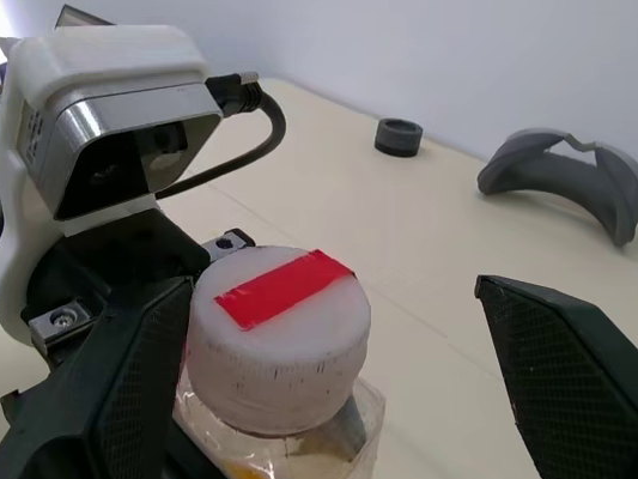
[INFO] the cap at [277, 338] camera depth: 0.09 metres
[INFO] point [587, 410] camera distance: 0.07 metres
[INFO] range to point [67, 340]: 0.12 metres
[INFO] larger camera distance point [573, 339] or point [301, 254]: Point [301, 254]
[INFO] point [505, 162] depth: 0.55 metres
